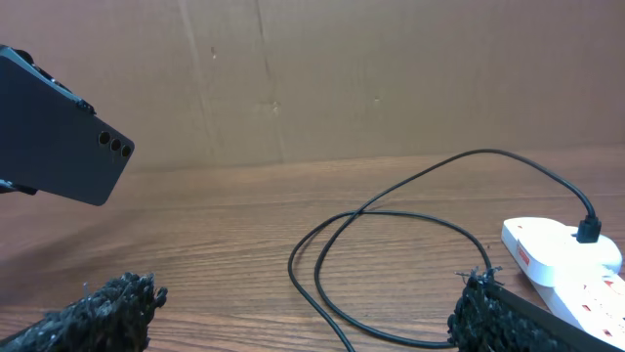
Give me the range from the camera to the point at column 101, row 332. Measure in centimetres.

Its depth is about 7.1 centimetres.

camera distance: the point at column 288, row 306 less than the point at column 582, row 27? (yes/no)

yes

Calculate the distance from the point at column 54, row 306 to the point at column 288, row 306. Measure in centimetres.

The distance is about 28.1 centimetres.

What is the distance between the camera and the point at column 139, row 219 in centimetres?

About 52.8 centimetres from the camera.

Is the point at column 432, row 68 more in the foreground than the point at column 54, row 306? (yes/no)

no

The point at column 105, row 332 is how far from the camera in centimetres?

The point at column 105, row 332 sits about 7.3 centimetres away.

